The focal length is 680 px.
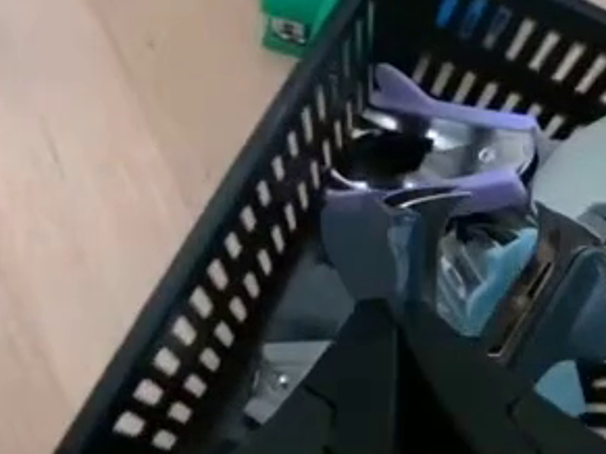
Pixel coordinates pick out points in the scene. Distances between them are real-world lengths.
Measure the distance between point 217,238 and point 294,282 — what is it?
0.046m

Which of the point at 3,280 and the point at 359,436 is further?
the point at 3,280

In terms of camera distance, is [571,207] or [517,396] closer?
[517,396]

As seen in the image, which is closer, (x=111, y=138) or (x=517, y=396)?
(x=517, y=396)

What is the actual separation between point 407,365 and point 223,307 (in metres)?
0.075

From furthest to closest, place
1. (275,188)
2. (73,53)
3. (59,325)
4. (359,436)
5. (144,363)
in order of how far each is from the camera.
1. (73,53)
2. (59,325)
3. (275,188)
4. (144,363)
5. (359,436)

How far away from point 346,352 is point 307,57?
0.083 metres

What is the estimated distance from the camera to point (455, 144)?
0.570 ft

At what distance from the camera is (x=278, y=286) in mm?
177

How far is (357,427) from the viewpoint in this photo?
65 millimetres

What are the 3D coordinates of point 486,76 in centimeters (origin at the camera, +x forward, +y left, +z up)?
(18.6, -5.1, 4.2)

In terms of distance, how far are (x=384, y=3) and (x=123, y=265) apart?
97 mm

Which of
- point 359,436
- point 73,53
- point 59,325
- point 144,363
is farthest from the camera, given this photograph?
point 73,53

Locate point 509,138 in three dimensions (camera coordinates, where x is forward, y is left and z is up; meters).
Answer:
(0.173, -0.054, 0.023)

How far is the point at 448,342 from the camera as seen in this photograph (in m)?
0.087

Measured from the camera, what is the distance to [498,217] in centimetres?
15.3

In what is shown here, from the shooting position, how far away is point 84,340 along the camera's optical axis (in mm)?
177

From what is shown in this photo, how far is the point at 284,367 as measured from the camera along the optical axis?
0.523 ft

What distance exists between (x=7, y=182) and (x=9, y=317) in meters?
0.038

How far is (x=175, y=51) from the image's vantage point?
209mm

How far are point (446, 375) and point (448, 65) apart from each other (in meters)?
0.130

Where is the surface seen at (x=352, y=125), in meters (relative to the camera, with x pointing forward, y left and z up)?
(0.184, -0.014, 0.028)

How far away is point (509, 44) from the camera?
0.579ft
